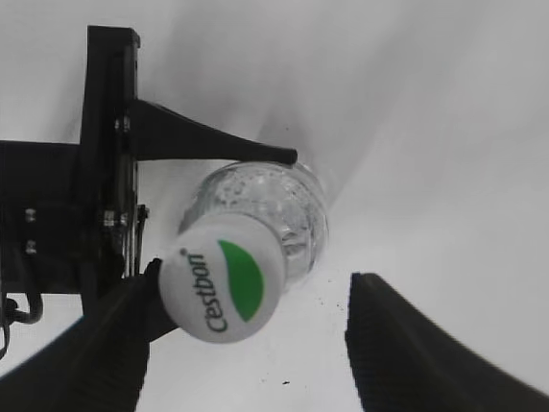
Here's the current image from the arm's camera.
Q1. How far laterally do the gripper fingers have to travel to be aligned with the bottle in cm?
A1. Approximately 0.1 centimetres right.

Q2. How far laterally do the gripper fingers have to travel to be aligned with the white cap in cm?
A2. Approximately 0.6 centimetres left.

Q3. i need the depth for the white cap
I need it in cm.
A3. The depth is 11.3 centimetres.

